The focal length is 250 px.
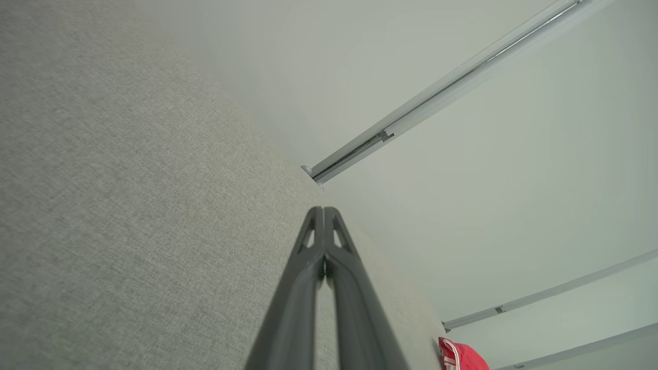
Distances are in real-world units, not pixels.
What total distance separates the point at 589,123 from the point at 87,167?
3.367 ft

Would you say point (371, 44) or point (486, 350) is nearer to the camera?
point (371, 44)

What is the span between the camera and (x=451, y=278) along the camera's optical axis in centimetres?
103.6

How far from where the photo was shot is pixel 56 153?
14.4 cm

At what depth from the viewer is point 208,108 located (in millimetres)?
303

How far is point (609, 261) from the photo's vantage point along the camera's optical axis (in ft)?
3.096

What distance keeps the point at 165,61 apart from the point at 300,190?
23.0 centimetres

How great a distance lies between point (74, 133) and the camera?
6.25 inches

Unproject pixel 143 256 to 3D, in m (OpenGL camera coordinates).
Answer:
(-0.118, -0.039, -0.156)

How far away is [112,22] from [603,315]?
182.7 cm

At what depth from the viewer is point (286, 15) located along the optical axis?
1.884 ft

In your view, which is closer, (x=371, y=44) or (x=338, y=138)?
(x=371, y=44)

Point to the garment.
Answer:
[463,356]

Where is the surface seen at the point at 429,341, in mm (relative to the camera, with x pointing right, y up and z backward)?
(196, -292, -490)

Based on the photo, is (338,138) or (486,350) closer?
(338,138)

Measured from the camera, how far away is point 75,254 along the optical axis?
0.425ft

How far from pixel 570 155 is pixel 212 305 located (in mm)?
983

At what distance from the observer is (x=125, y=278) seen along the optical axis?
143 millimetres
